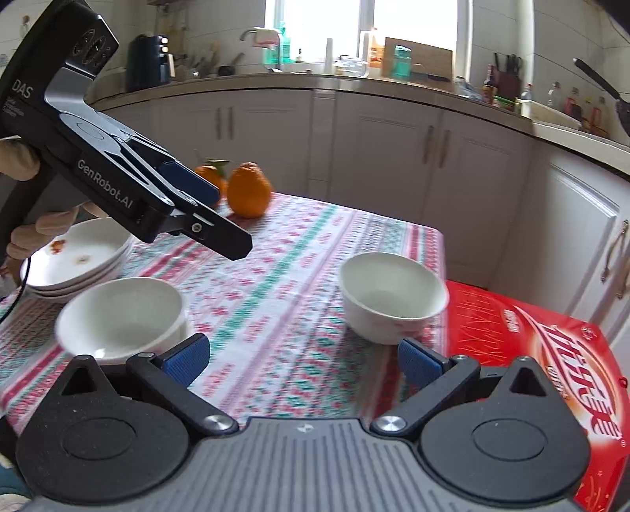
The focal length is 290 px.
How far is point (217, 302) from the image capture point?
314 mm

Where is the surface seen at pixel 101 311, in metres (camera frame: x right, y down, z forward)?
(-0.183, 0.037, 0.216)

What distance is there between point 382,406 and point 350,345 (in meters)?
0.07

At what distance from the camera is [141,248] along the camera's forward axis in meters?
0.40

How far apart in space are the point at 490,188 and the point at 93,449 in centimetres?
117.2

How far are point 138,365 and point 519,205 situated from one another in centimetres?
121.5

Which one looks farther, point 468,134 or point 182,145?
point 182,145

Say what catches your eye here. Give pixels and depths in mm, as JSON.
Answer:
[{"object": "lone white bowl", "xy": [391, 295], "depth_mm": 313}, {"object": "red box", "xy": [531, 342], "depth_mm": 283}]

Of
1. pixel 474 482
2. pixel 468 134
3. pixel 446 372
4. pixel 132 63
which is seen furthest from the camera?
pixel 132 63

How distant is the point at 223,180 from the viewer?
1.667 ft

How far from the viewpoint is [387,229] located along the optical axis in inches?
19.41

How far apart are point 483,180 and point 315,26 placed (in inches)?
48.06

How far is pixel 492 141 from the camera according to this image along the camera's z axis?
80.6 centimetres

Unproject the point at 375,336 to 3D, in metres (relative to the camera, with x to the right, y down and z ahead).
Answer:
(0.064, 0.059, 0.255)

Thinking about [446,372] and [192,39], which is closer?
[446,372]

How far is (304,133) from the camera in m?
1.02

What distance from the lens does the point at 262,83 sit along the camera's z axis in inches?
36.66

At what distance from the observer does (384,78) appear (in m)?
1.13
